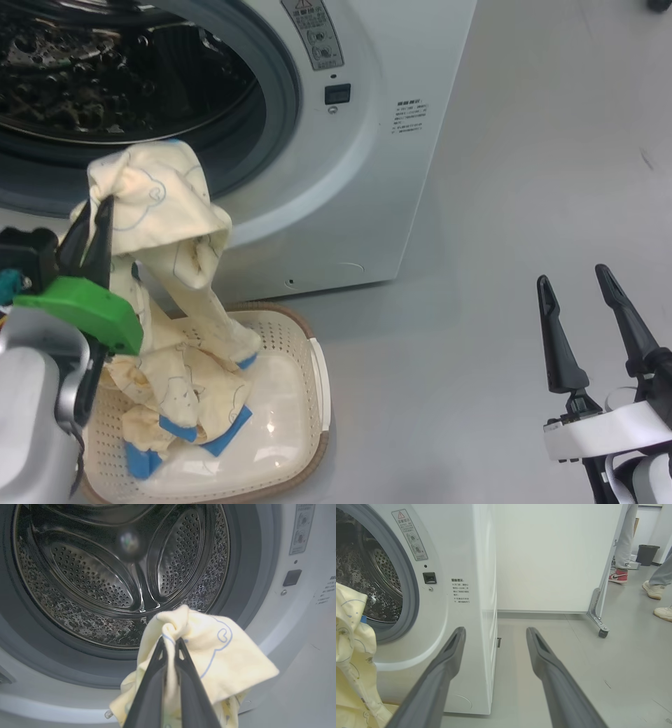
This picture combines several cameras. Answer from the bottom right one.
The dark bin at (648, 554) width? Probably around 0.24 meters.
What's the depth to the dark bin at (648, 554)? The depth is 2.15 meters.
